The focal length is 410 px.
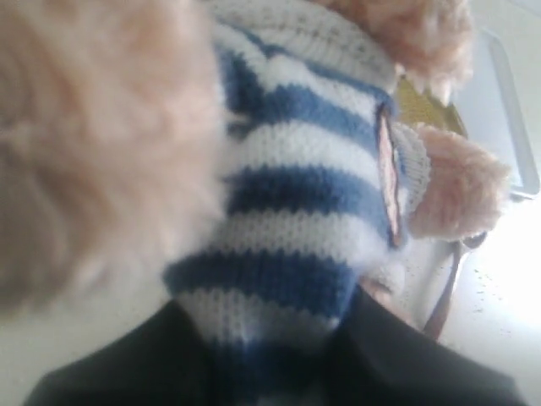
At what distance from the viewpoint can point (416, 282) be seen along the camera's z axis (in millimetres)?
397

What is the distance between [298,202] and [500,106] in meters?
0.644

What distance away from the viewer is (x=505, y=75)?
66.4 centimetres

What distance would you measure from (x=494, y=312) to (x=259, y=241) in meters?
0.447

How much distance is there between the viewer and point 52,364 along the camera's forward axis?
0.228 m

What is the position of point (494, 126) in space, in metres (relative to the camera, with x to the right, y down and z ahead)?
(0.316, -0.081, 0.589)

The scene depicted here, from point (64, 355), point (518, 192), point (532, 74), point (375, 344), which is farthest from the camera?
point (532, 74)

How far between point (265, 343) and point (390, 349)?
0.024m

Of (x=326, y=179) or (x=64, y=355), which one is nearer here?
(x=326, y=179)

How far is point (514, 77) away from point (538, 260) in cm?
31.4

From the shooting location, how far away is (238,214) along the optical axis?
0.272ft

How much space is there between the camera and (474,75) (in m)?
0.609

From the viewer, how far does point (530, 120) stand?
657mm

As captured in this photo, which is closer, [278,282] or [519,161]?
[278,282]

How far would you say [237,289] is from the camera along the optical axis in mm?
80

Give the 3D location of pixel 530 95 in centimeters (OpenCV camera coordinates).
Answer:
(42.9, -14.6, 69.0)

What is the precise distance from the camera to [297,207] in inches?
3.22

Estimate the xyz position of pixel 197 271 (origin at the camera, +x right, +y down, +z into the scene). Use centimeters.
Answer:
(-1.4, 1.7, 8.3)

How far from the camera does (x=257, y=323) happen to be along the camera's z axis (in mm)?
80

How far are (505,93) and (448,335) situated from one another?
423 mm

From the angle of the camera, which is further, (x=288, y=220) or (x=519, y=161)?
(x=519, y=161)

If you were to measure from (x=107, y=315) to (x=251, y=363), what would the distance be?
0.654 feet

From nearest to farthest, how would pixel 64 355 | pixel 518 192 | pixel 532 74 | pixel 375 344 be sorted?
pixel 375 344
pixel 64 355
pixel 518 192
pixel 532 74
